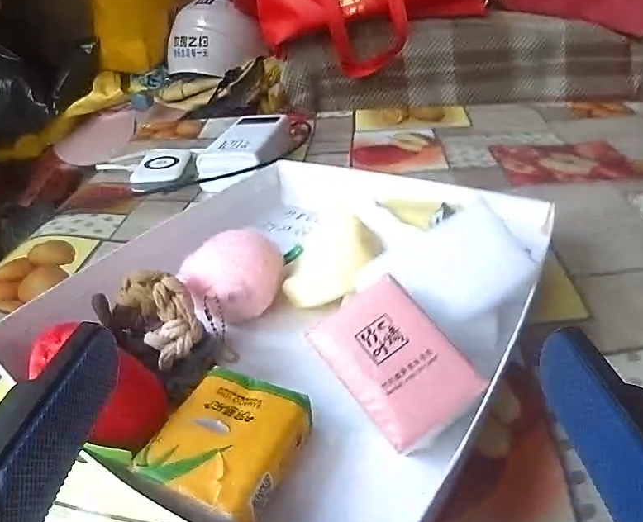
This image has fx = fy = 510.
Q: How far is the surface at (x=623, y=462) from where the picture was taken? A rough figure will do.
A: 0.07 metres
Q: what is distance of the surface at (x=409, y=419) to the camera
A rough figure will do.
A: 0.21 metres
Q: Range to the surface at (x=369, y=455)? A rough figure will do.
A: 0.22 metres
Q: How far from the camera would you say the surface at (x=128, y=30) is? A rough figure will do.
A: 0.86 metres
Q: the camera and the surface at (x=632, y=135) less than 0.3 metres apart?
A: no
